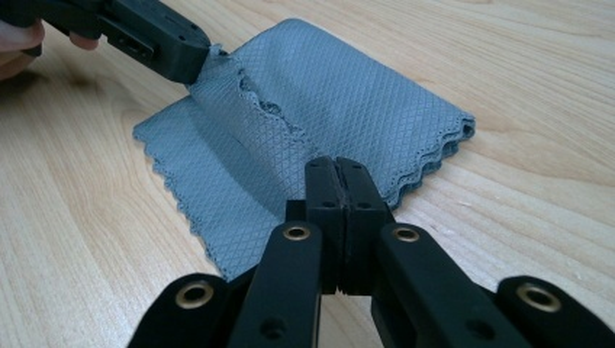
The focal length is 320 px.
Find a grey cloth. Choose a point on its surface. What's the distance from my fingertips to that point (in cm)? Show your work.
Where the fingertips would meet: at (331, 192), depth: about 11.2 cm
Grey cloth: at (293, 100), depth: about 14.6 cm
Forward = object depth - fingertip depth = 14.6 - 11.2 = 3.4 cm
Right of the fingertips: about -1.5 cm
Down from the fingertips: about -4.0 cm
Total distance = sqrt(forward^2 + right^2 + down^2) = sqrt(3.4^2 + (-1.5)^2 + (-4.0)^2) = 5.5 cm
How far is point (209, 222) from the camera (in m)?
0.118
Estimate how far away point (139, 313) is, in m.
0.112
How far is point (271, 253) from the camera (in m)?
0.064
